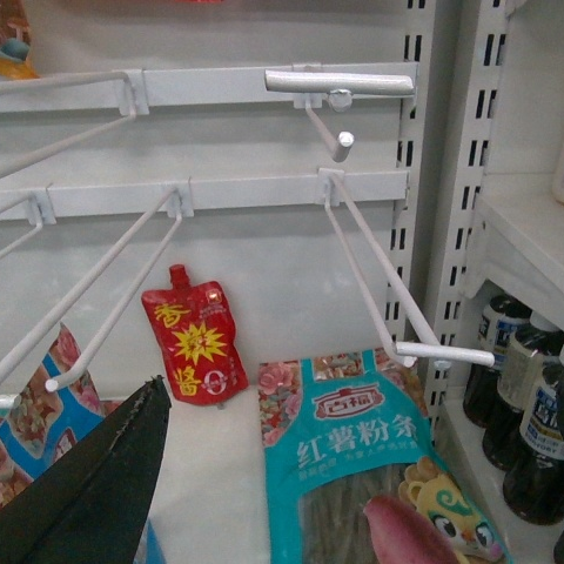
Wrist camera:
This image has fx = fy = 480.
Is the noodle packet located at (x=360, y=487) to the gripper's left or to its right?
right

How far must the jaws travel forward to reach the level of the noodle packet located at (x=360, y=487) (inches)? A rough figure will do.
8 inches

